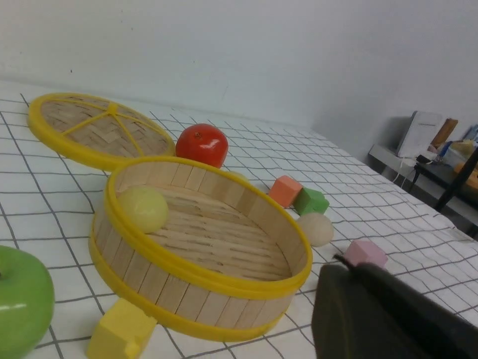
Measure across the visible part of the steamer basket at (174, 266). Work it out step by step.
True size ~ 20.0 cm
Edges: (106, 187), (287, 308)
Size in pixels = sqrt((287 - 106)**2 + (308 - 187)**2) = 218 px
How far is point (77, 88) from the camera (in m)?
0.782
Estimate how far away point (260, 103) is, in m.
1.035
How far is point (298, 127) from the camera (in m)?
1.151
